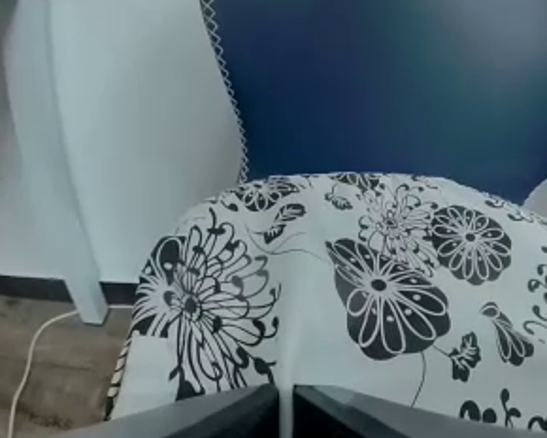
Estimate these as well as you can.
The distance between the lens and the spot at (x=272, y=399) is 8.4 centimeters.
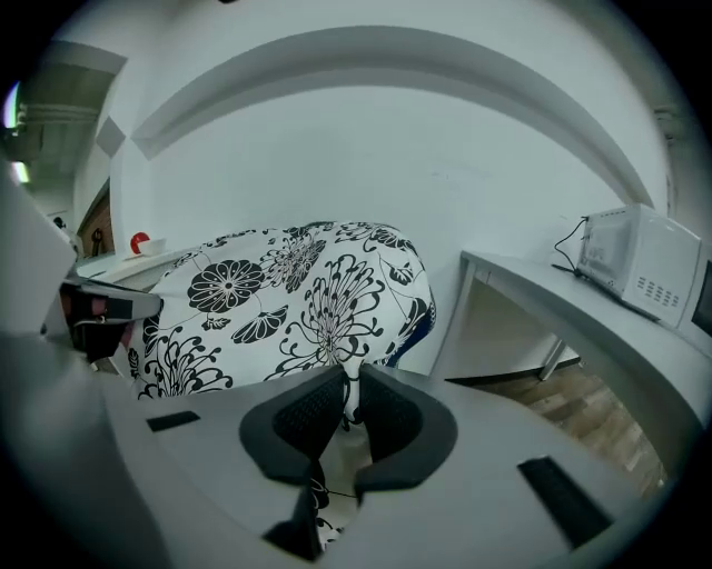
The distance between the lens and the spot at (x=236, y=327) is 14.6 centimeters.
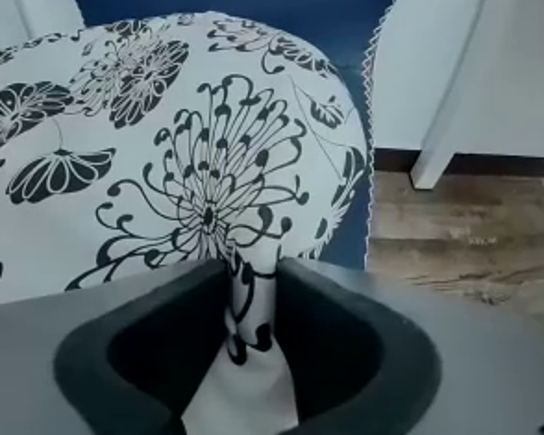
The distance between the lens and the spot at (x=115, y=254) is 13.0 centimeters.
